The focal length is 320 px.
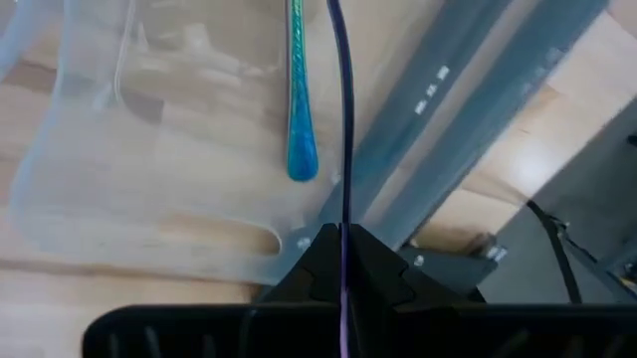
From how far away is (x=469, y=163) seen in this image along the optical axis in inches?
8.50

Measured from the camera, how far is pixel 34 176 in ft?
0.55

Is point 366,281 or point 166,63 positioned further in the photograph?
point 166,63

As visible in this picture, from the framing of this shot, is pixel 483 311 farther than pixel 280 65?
No

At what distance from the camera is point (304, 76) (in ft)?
0.54

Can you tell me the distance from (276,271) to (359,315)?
0.604 ft

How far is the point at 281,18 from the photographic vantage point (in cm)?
14.8

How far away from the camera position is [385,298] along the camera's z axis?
6.4cm

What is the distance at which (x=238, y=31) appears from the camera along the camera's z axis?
147mm

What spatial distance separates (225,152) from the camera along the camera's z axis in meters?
0.18

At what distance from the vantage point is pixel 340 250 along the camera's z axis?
3.35 inches

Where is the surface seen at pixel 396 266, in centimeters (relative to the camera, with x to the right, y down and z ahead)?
(1.8, 2.0, 7.5)

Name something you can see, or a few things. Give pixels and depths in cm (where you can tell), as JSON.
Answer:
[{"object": "slim dark blue-purple utensil", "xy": [344, 118]}, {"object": "teal-blue utensil", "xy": [297, 109], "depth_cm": 17.1}, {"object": "metal frame rail", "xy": [468, 129], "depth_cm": 20.8}]

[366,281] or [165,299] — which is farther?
[165,299]

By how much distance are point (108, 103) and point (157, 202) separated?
0.211ft

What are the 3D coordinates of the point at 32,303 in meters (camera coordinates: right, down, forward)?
(-0.198, 0.086, 0.223)

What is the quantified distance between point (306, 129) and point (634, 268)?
289.4 cm

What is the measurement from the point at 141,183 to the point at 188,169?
0.091 feet
